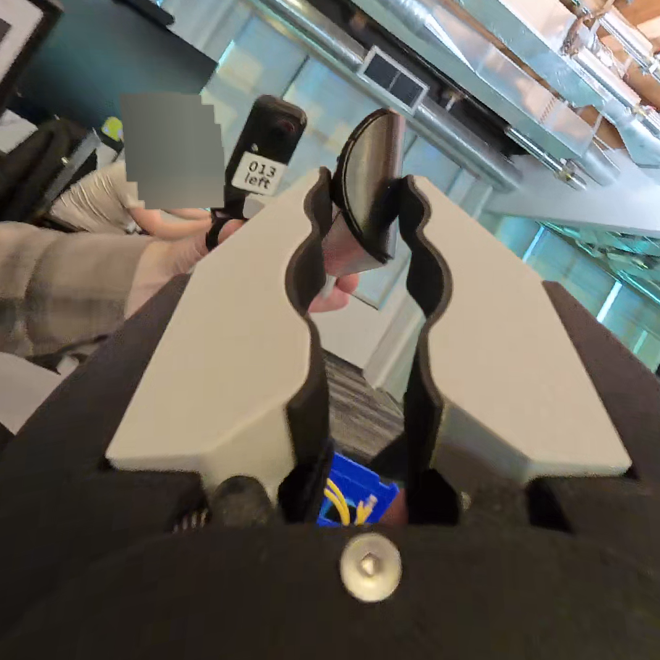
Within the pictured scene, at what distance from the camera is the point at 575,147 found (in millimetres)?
3582

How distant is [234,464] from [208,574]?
0.016 meters

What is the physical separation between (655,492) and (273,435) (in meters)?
0.048

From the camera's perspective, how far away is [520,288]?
89 mm

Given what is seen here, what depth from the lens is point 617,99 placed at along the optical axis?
2.798 metres

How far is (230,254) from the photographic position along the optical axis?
0.327 ft

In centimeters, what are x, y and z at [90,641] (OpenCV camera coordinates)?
(-2.1, 2.6, 5.3)

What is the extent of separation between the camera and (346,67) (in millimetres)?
4432

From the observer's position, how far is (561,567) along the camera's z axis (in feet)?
0.178

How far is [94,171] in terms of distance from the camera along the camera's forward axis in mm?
2163

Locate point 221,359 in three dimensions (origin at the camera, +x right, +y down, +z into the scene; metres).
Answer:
(-0.016, 0.003, 0.081)

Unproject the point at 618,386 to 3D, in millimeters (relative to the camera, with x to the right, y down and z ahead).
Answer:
(43, 7, 74)

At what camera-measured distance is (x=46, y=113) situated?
133.49 inches

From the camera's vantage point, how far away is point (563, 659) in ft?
0.163
